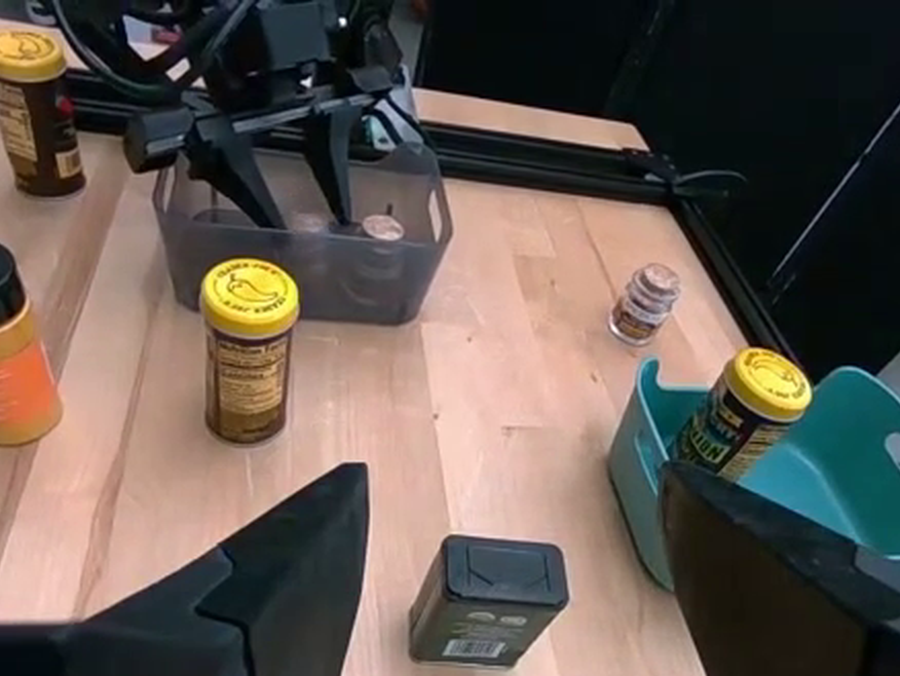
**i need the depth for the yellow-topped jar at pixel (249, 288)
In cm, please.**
33.8 centimeters or so.

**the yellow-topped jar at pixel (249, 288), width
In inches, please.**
Looks like 1.6 inches.

